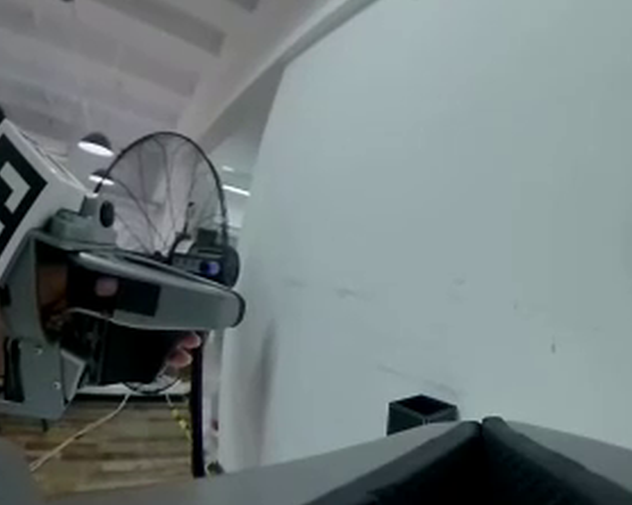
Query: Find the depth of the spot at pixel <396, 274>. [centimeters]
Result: 76.6 centimeters.
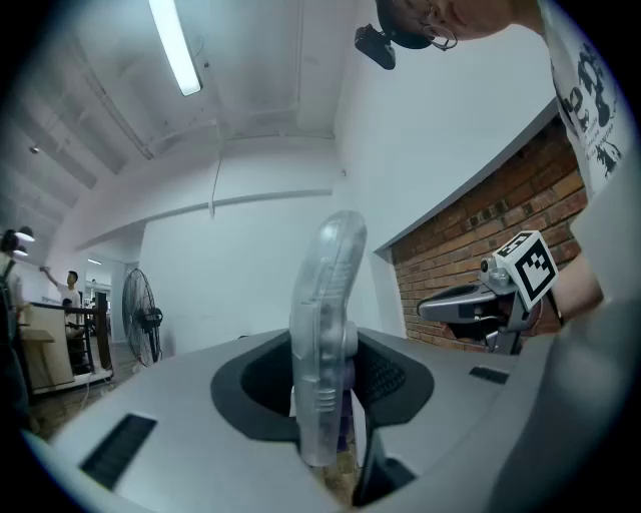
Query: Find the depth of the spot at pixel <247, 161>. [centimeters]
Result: 148.9 centimeters.
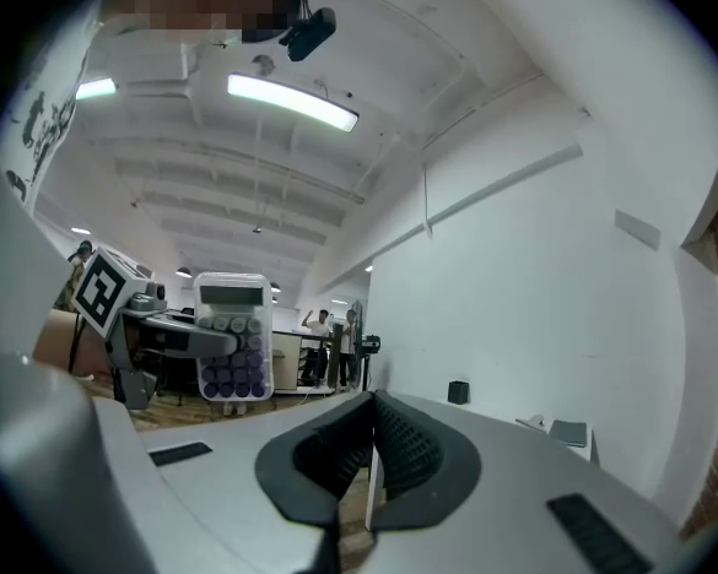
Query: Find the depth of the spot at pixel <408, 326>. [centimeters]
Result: 158.2 centimeters.
